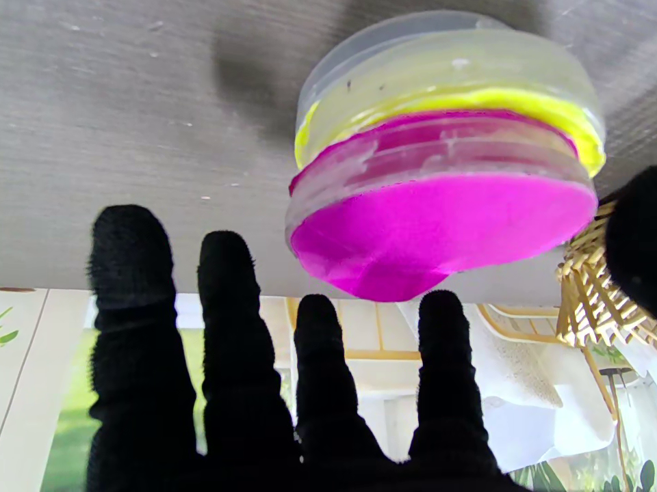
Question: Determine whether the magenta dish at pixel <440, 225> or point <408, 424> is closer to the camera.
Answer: The magenta dish at pixel <440, 225> is closer.

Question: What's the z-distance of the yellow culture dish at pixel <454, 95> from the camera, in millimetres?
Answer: About 85 millimetres.

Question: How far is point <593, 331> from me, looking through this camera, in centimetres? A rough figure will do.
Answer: Looks like 21 centimetres.

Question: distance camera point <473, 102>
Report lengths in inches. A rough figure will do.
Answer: Looks like 3 inches.

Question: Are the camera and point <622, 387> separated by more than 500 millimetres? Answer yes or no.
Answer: yes

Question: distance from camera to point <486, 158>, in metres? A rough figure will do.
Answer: Somewhere near 0.08 metres.

